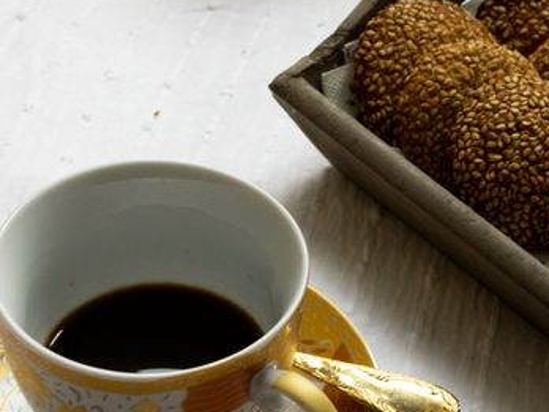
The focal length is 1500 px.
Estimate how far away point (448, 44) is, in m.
0.544
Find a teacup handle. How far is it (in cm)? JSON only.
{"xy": [276, 403], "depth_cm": 39.8}
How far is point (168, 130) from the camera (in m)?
0.586
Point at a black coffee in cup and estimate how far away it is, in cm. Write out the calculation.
Pixel: (153, 329)
Edges: (48, 338), (256, 324)
Apparent size = √((256 − 48)² + (338 − 324)²) = 208 px
Actual size ≈ 6.0 cm
Distance = focal length × actual size / apparent size = 1500 × 6.0 / 208 = 43.3 cm
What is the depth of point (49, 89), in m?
0.598
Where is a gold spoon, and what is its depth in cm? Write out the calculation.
Pixel: (384, 390)
Edges: (294, 360), (459, 411)
Apparent size = √((459 − 294)² + (411 − 360)²) = 173 px
Actual size ≈ 5.2 cm
Distance = focal length × actual size / apparent size = 1500 × 5.2 / 173 = 45.1 cm
